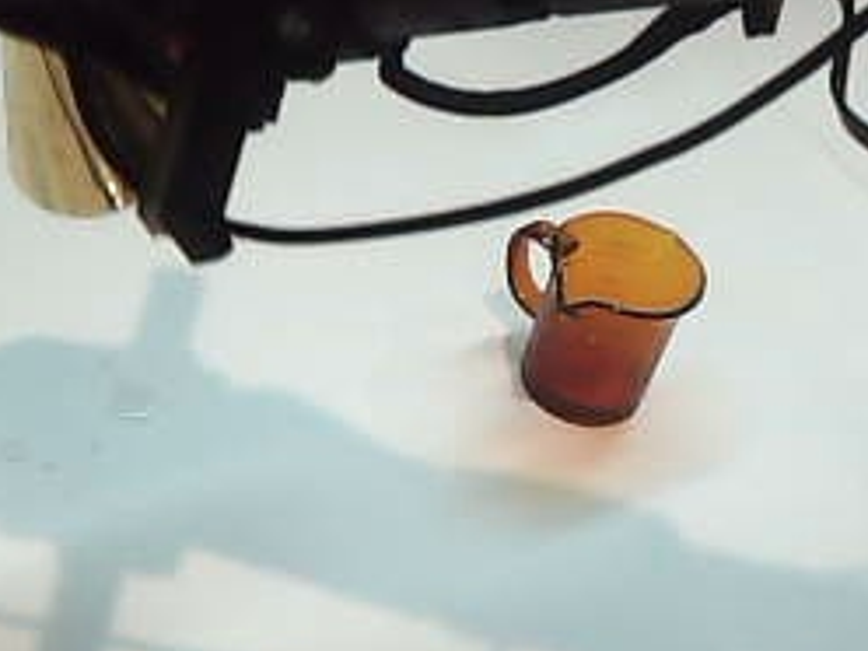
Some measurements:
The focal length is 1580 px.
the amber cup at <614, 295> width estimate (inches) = 2.4
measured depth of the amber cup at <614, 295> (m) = 0.576
